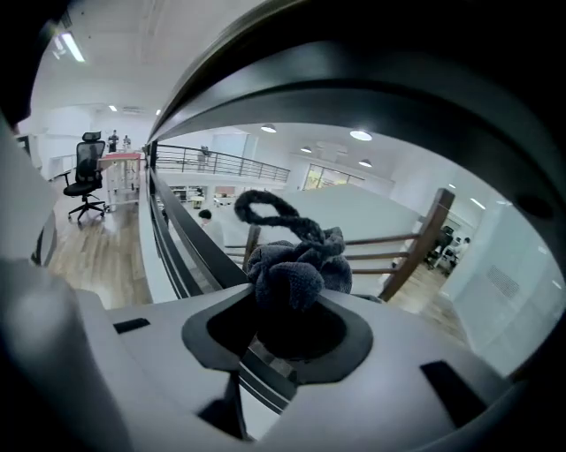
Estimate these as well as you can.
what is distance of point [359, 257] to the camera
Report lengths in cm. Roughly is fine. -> It's roughly 132 centimetres from the lens.
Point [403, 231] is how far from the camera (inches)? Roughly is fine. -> Somewhere near 41 inches.
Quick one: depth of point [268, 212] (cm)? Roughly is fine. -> Roughly 205 centimetres from the viewpoint.
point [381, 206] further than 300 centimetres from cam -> no
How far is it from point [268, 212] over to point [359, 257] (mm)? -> Around 1396 millimetres.
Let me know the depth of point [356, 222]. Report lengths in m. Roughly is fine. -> It's about 1.31 metres away.
